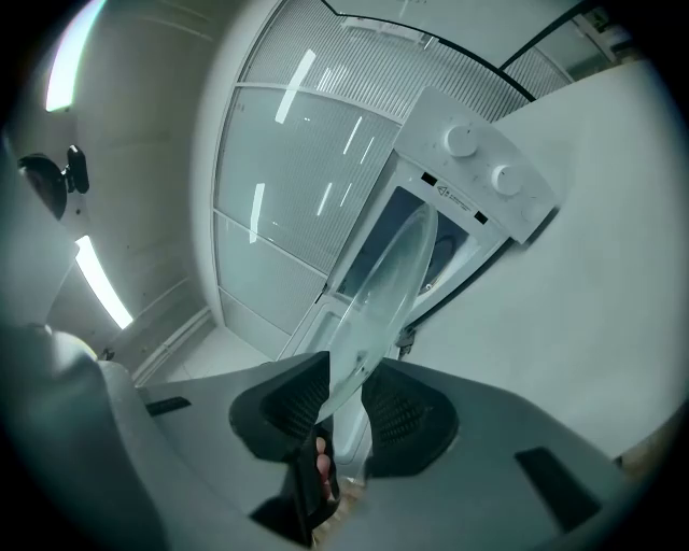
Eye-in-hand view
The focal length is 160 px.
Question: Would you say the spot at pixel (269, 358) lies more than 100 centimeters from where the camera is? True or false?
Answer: True.

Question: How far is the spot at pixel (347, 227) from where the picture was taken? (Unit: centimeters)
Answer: 101.7 centimeters.

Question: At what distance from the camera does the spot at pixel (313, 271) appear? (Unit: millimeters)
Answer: 1265 millimeters.

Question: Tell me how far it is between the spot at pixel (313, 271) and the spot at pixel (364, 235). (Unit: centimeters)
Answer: 101.5 centimeters.

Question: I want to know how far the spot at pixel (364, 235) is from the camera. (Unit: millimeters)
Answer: 292 millimeters.

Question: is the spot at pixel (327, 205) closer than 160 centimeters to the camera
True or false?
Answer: True.

